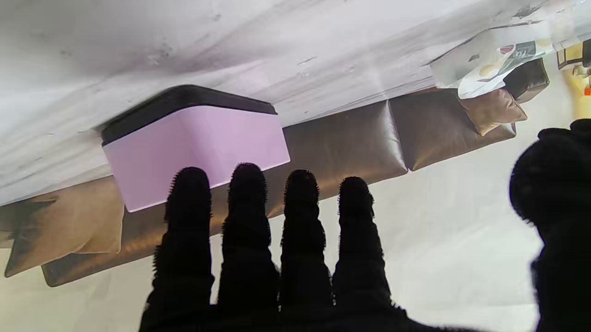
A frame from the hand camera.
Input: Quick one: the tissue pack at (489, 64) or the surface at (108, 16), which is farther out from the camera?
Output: tissue pack at (489, 64)
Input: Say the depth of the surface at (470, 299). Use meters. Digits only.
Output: 0.651
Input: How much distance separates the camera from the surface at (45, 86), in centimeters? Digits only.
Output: 13.4
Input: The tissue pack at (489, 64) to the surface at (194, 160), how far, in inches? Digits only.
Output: 13.2
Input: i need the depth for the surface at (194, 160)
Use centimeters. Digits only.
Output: 18.5
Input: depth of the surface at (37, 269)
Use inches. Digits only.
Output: 17.2
